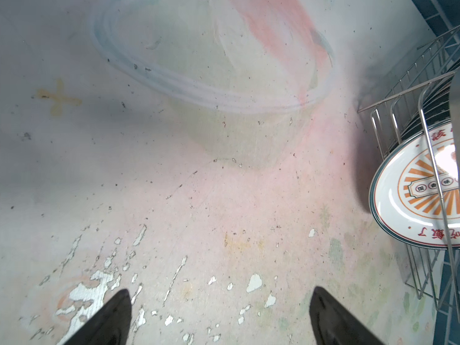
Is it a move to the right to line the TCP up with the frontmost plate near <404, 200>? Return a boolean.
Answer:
True
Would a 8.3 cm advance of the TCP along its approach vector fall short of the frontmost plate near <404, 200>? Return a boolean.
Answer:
True
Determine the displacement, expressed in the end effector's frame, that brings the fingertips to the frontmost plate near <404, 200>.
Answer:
Right: 26.5 cm, then down: 7.0 cm, then forward: 18.3 cm
